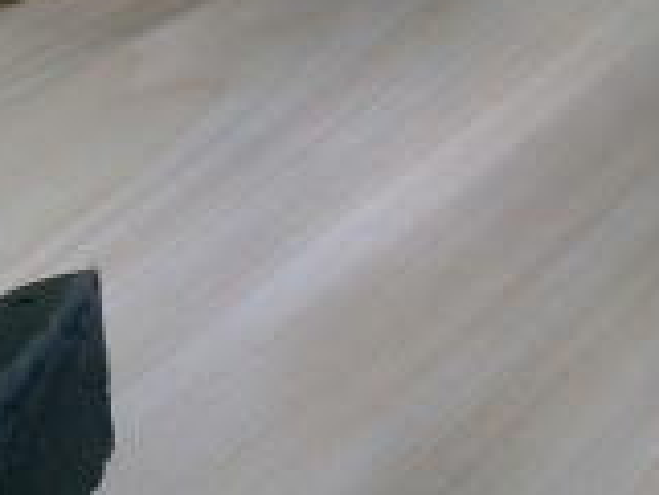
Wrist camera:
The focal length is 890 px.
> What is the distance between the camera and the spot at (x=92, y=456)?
3.6 in.
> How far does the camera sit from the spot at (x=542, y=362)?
7.2 in.
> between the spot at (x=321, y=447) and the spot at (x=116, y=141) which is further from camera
The spot at (x=116, y=141).
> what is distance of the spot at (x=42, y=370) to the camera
3.0 in.
